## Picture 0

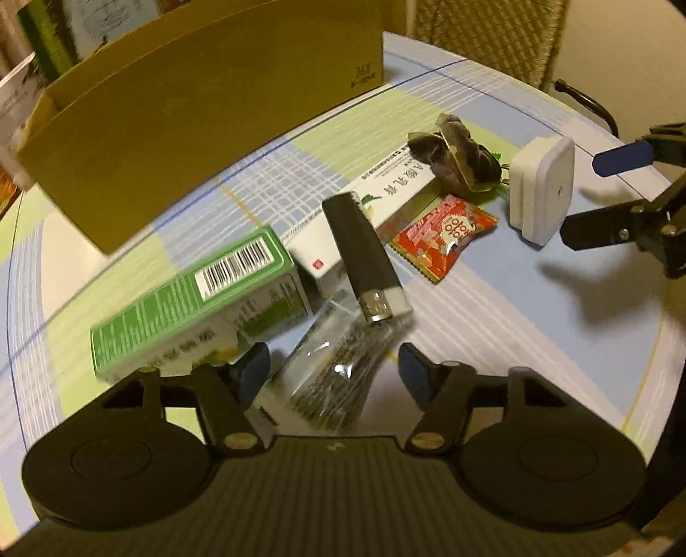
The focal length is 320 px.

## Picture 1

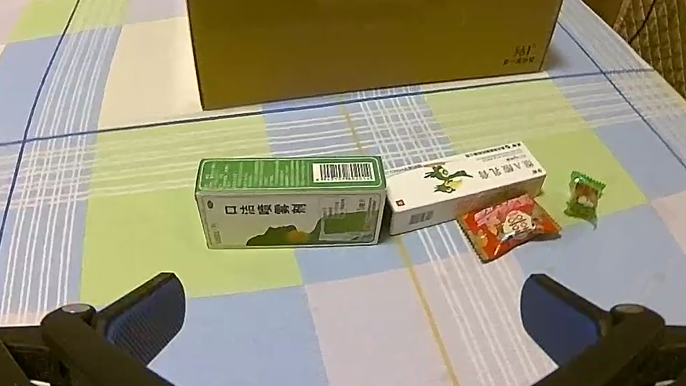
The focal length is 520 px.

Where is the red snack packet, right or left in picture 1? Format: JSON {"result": "right"}
